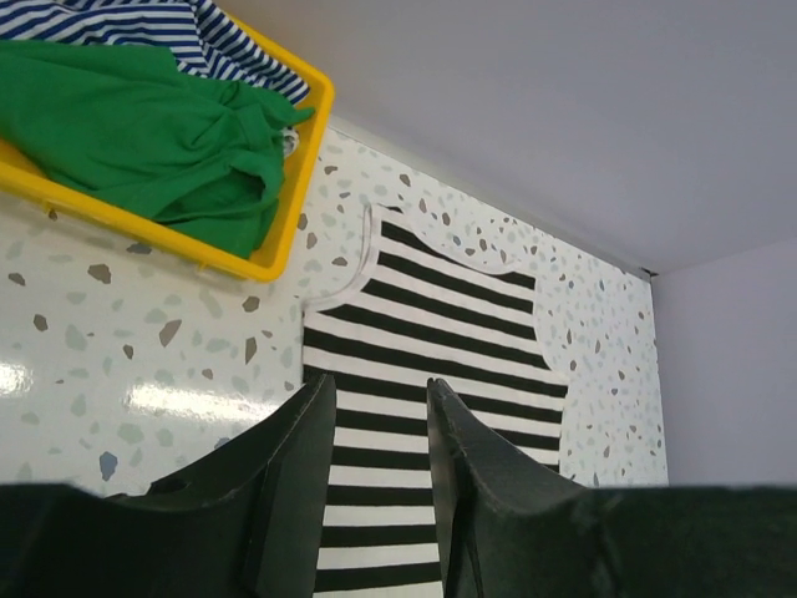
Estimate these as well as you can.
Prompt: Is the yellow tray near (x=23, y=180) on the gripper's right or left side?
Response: left

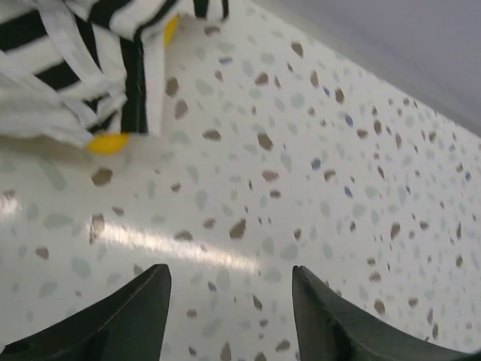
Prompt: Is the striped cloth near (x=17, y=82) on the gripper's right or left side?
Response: left

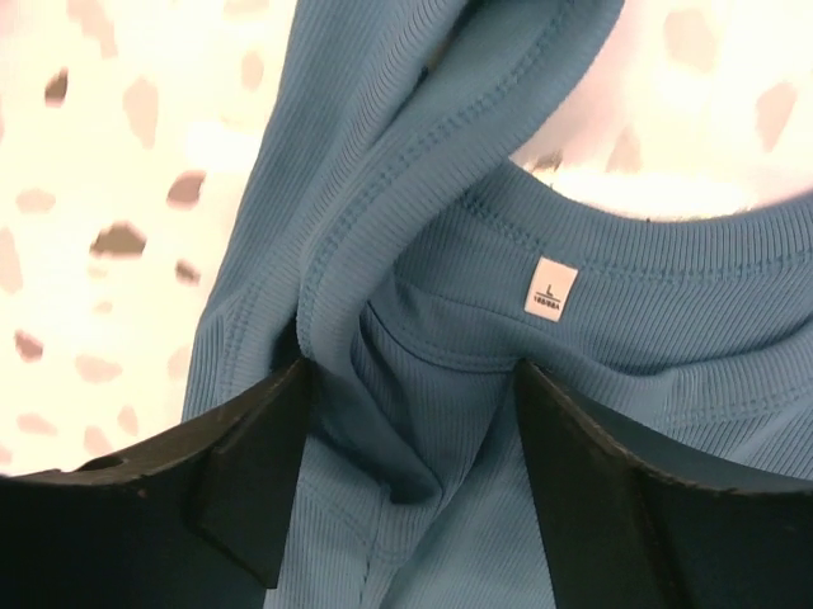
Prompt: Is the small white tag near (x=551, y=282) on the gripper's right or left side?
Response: right

